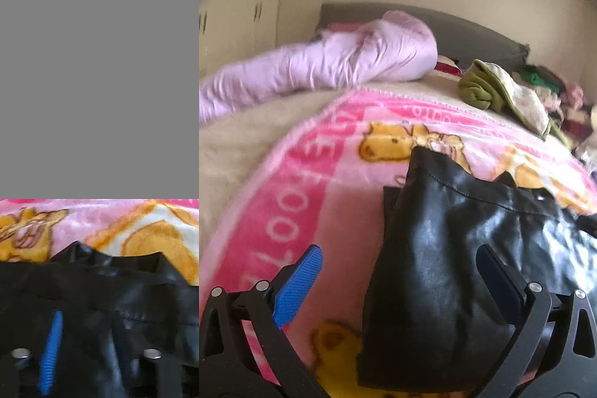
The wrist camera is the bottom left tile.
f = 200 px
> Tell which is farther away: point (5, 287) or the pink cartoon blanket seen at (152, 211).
The pink cartoon blanket seen at (152, 211).
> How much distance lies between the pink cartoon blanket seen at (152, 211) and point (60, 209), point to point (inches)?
Around 7.3 inches.
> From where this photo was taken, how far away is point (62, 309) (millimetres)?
Around 174 millimetres.
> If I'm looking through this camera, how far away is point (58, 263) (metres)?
Around 0.227 metres.
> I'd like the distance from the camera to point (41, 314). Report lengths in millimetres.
Around 172 millimetres.
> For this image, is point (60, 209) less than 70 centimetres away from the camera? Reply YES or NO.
YES.
